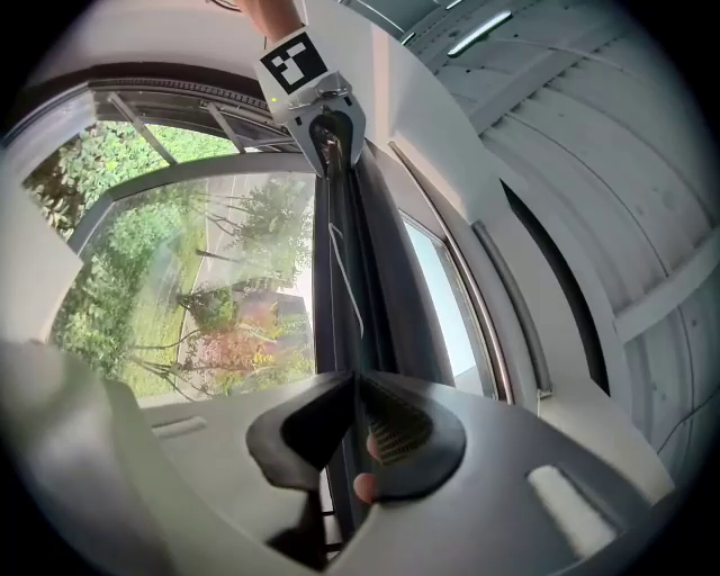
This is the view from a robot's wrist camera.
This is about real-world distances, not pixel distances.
Please give distance of point (241, 147) from point (416, 163). Tell me briefly.
Roughly 47.7cm in a straight line.
Please give distance of point (393, 311) from point (361, 288). Tell me briefly.
Roughly 3.0cm in a straight line.
Please give distance of point (498, 244) from point (362, 343). Tell me briefly.
Roughly 80.8cm in a straight line.
Need depth of point (362, 343) from the camera. Tell me briefly.
Looks like 11.8cm.
How far is point (416, 163) from me, looking through this camera? Tell me briefly.
It's about 42.4cm away.
Depth ordering question: point (361, 288) in front of point (241, 147) relative to the camera?
yes
